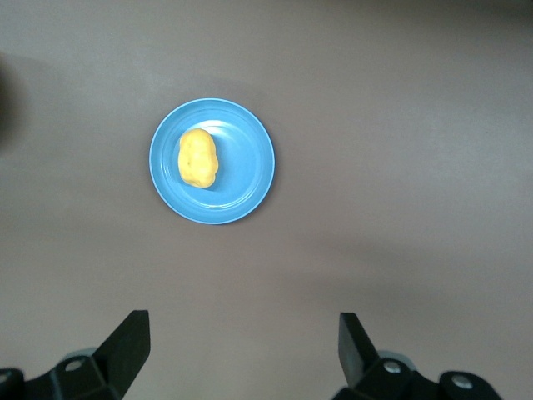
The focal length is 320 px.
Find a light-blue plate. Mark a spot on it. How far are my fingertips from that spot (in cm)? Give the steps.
Where the fingertips would meet: at (247, 318), depth ≈ 16.4 cm
Light-blue plate: at (245, 150), depth ≈ 52.3 cm
Ahead = object depth - fingertip depth = 52.3 - 16.4 = 35.9 cm
Right of the fingertips ≈ -2.7 cm
Down from the fingertips ≈ -14.2 cm
Distance = sqrt(ahead^2 + right^2 + down^2) = sqrt(35.9^2 + (-2.7)^2 + (-14.2)^2) = 38.7 cm
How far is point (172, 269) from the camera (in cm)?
56.1
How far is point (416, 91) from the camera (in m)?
0.515
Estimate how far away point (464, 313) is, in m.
0.573
